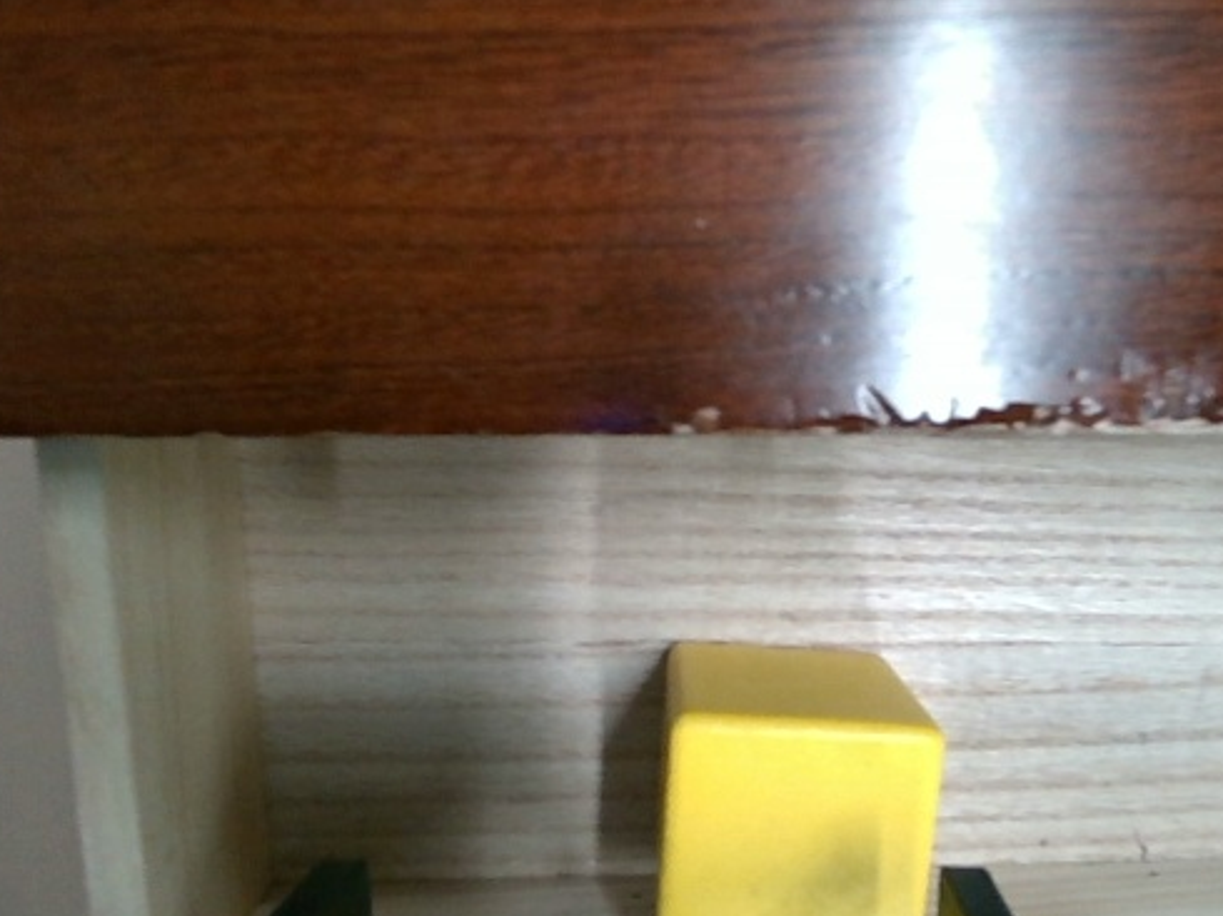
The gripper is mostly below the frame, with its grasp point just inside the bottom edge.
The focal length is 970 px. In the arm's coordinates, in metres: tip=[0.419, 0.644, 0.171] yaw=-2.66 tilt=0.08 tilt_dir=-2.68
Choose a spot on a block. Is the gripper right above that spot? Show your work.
Block: pixel (802, 804)
Spot straight below the gripper: (662, 860)
Gap right in the image ~ 0.025 m
Gap up in the image ~ 0.009 m
Image right, in the arm's axes = (cos(yaw), sin(yaw)) = (cos(-2.66), sin(-2.66)) = (-0.886, -0.463)
Image up, in the arm's axes = (-sin(yaw), cos(yaw)) = (0.463, -0.886)
Move = gap right * image right + gap up * image up = 0.025 * (-0.886, -0.463) + 0.009 * (0.463, -0.886) = (-0.018, -0.020) m
New position = tip + move = (0.419, 0.644) + (-0.018, -0.020) = (0.401, 0.624) m
Distance to move = sqrt((-0.018)**2 + (-0.020)**2) = 0.027 m
Lined up (within 0.02 m)? 0.027 >= 0.02, so no
